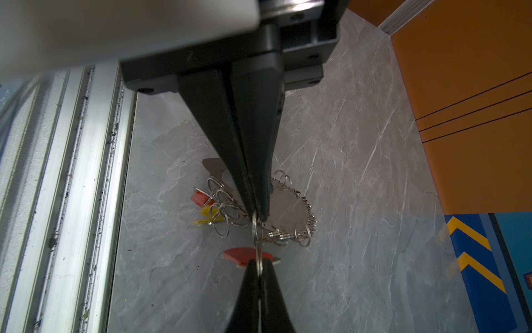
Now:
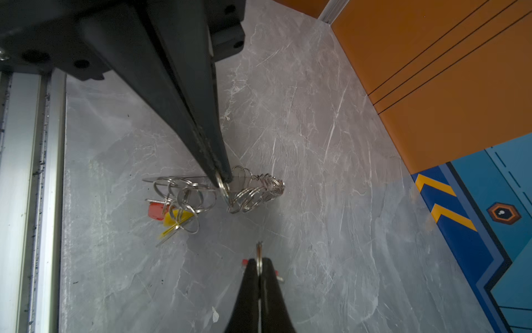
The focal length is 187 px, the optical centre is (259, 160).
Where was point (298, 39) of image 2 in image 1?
[355, 48]
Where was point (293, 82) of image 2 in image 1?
[343, 93]
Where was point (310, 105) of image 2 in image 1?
[355, 121]
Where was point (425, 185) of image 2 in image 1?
[457, 229]
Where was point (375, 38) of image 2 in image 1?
[439, 61]
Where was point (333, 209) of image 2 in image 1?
[359, 234]
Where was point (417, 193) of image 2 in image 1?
[447, 235]
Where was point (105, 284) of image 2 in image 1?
[151, 257]
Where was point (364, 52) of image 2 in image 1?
[422, 73]
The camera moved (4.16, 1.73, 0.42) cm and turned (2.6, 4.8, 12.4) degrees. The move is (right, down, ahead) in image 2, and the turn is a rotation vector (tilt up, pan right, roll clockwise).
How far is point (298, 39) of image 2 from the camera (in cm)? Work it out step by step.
Same point in image 1: (355, 48)
Lens distortion: small, but non-square pixels can throw off triangulation
Depth ~ 53.6 cm
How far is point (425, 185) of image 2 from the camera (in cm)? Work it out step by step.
Same point in image 1: (457, 229)
Lens distortion: small
With the camera's turn undone = (457, 229) rotated by (-2.6, -4.8, -12.4) degrees = (438, 193)
Disparity in x = 438 - 425 = 13 px
Pixels from centre = 438 - 259 = 179 px
Depth = (focal length * move right - pixels from centre * move ahead) / disparity = (187 * 4.16 - 179 * 0.42) / 13 = (777.92 - 75.18) / 13 = 702.74 / 13 = 54.1 cm
